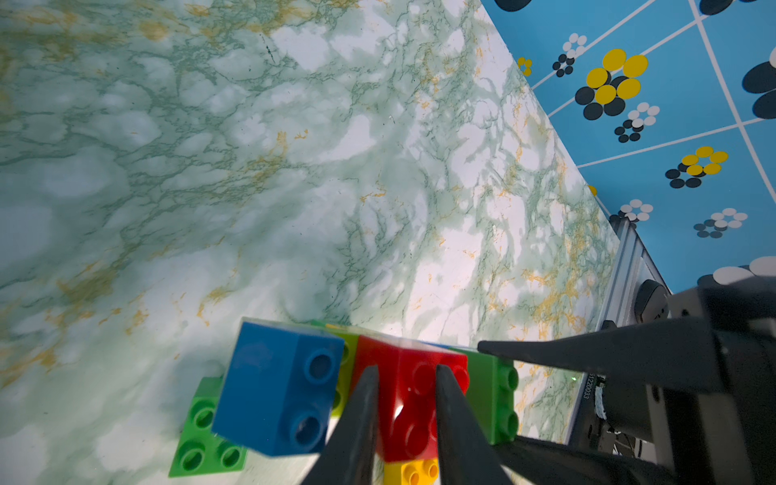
[request] Which way would a fan aimed from the small green brick at (491,372) at the blue brick at (273,411) push the air, left or right as seen by the camera?
[reply] left
[request] If the two objects were actually the same size, which would look smaller in the image, the blue brick at (273,411) or the small green brick at (491,372)?
[reply] the small green brick
[request] From the camera's viewpoint, should the blue brick at (273,411) be moved right or left to close the sideways gap to the small green brick at (491,372)?
[reply] right
